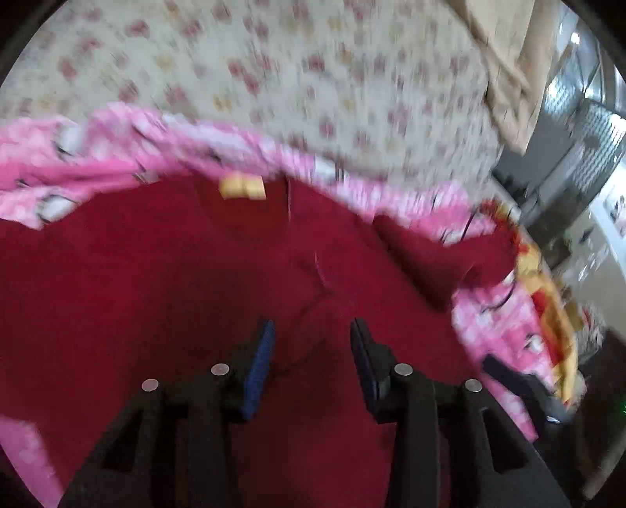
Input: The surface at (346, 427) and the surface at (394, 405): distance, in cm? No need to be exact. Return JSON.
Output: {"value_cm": 8}
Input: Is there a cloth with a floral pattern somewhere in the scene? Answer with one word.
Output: Yes
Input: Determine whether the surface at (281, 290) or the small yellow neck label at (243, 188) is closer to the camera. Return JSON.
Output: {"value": "surface at (281, 290)"}
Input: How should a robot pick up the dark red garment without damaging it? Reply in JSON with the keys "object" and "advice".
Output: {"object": "dark red garment", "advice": "Pinch a fold of the fabric gently, lift slowly, and avoid pulling on the neck label or snagging the cloth."}
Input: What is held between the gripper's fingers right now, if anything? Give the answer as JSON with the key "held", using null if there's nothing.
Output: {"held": null}
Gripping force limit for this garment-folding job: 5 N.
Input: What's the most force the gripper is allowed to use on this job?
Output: The gripping force limit is 5 N.
